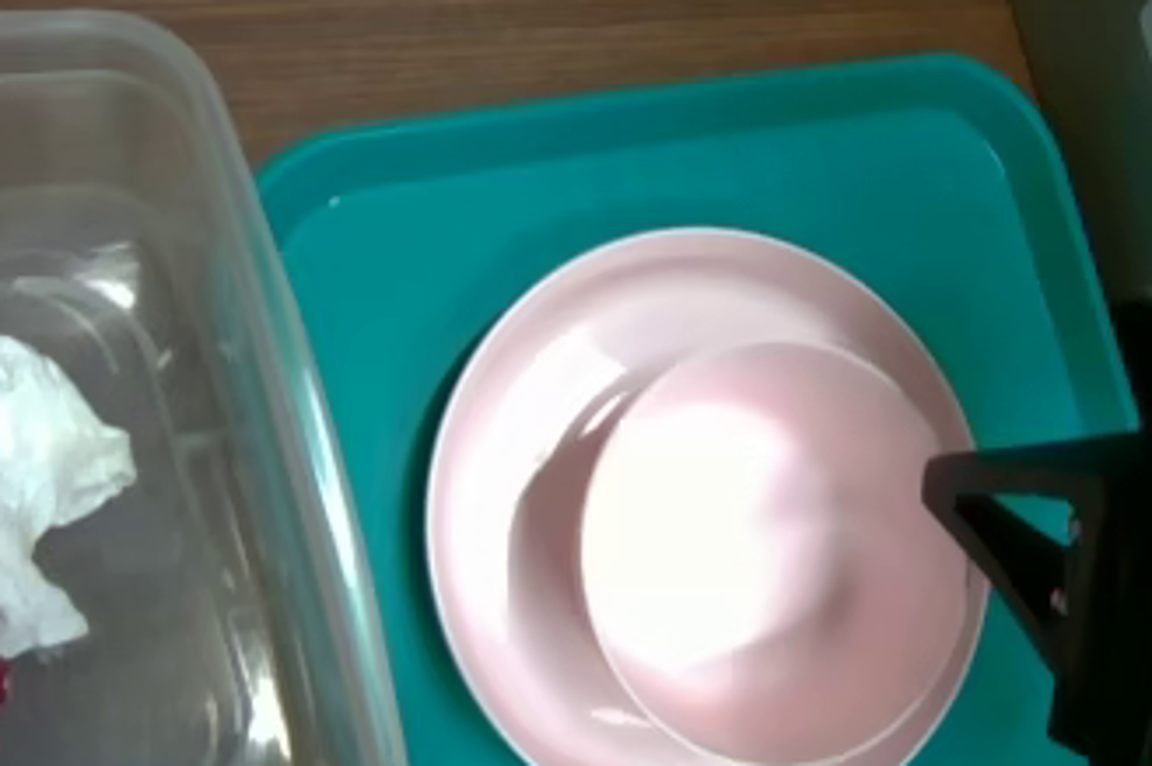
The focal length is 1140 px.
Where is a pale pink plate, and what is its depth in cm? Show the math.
Position in the image: (775, 564)
Edges: (726, 350), (814, 764)
Size in the image = √((814 - 726)² + (764 - 350)²) = 423 px
Physical size ≈ 12.9 cm
Distance = focal length · physical size / size in the image = 1140 · 12.9 / 423 = 34.8 cm
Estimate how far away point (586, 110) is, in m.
0.351
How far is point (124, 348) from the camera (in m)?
0.300
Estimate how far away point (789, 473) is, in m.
0.374
